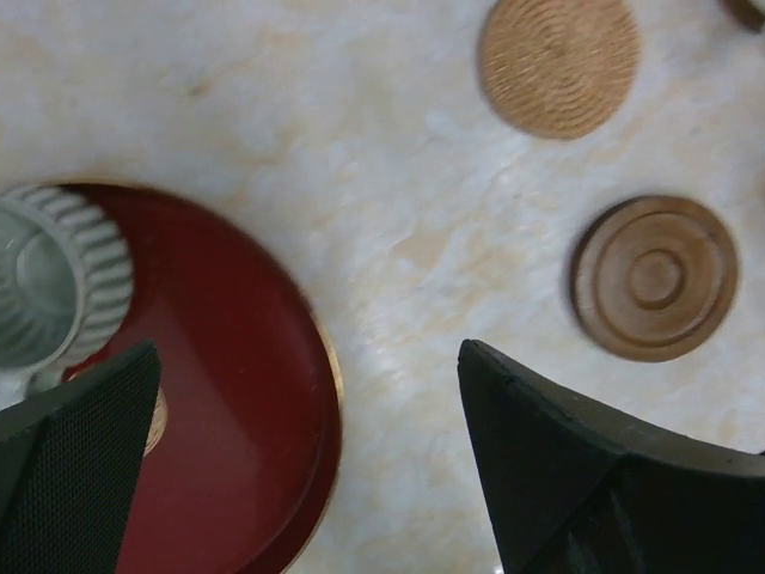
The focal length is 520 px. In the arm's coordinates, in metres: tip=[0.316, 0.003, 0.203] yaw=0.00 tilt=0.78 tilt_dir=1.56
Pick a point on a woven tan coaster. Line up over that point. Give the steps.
Woven tan coaster: pixel (562, 44)
Going straight down, the gripper lands at: (305, 295)
Error right in the image ≈ 0.157 m
Error up in the image ≈ 0.154 m
Image right, in the arm's axes = (cos(yaw), sin(yaw)) = (cos(0.00), sin(0.00)) = (1.000, 0.000)
Image up, in the arm's axes = (-sin(yaw), cos(yaw)) = (0.000, 1.000)
Move = error right * image right + error up * image up = 0.157 * (1.000, 0.000) + 0.154 * (0.000, 1.000) = (0.157, 0.154) m
Goal = tip + move = (0.316, 0.003) + (0.157, 0.154) = (0.473, 0.157) m
Length of the move = sqrt(0.157^2 + 0.154^2) = 0.220 m
Lined up already (within 0.02 m)? 0.220 >= 0.02, so no
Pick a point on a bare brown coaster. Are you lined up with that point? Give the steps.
Bare brown coaster: pixel (653, 269)
Going straight down, the gripper lands at: (305, 295)
Error right in the image ≈ 0.226 m
Error up in the image ≈ 0.016 m
Image right, in the arm's axes = (cos(yaw), sin(yaw)) = (cos(0.00), sin(0.00)) = (1.000, 0.000)
Image up, in the arm's axes = (-sin(yaw), cos(yaw)) = (0.000, 1.000)
Move = error right * image right + error up * image up = 0.226 * (1.000, 0.000) + 0.016 * (0.000, 1.000) = (0.226, 0.016) m
Goal = tip + move = (0.316, 0.003) + (0.226, 0.016) = (0.542, 0.019) m
Length of the move = sqrt(0.226^2 + 0.016^2) = 0.227 m
Lined up (within 0.02 m)? 0.227 >= 0.02, so no
